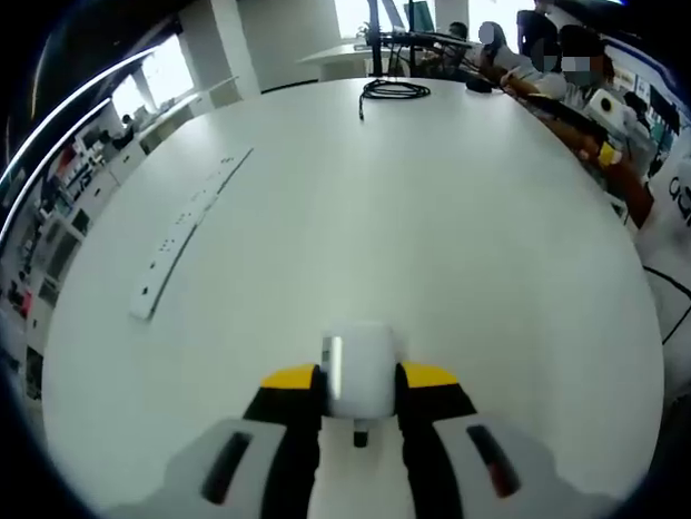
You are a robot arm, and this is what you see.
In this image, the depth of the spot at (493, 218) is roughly 18 centimetres.
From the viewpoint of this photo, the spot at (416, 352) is 13 centimetres away.
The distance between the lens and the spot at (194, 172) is 33 centimetres.
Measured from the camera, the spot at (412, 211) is 20 centimetres away.
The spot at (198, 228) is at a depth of 23 centimetres.
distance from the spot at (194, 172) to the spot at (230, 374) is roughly 36 centimetres
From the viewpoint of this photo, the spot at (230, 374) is 14 centimetres away.
